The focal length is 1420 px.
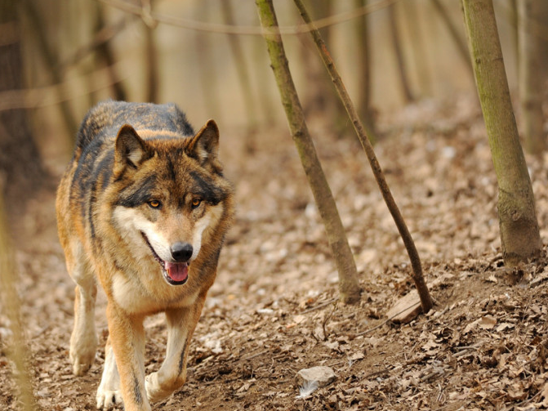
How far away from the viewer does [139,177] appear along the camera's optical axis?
32.6 feet

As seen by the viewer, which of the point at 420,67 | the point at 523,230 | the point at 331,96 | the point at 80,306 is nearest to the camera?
the point at 523,230

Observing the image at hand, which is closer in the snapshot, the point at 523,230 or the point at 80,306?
the point at 523,230

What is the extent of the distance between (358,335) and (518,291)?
1.47 m

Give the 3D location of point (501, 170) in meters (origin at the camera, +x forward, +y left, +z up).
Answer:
(10.22, -1.63, 0.25)

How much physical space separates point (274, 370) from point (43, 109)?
34.9 meters

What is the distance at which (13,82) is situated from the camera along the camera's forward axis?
894 inches

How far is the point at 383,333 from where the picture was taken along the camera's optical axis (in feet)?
35.3

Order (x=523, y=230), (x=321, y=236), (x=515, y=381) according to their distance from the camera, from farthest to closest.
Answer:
1. (x=321, y=236)
2. (x=523, y=230)
3. (x=515, y=381)

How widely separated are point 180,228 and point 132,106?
3882 mm

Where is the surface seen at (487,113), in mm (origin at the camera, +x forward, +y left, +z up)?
(10187, -1524, 651)

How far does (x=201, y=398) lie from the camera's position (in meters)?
10.9

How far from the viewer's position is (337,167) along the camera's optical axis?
23249mm

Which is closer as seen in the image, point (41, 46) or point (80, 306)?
point (80, 306)

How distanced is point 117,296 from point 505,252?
2854 mm

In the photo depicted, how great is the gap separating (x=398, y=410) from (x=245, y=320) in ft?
15.2

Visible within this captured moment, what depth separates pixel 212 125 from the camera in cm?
1023

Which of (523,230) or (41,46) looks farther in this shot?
(41,46)

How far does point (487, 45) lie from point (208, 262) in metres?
2.53

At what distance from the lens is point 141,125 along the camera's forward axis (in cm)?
1213

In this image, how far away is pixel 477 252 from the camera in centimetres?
1304

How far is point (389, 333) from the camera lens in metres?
10.7

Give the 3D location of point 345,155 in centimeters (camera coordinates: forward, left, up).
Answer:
(2407, -120, 84)
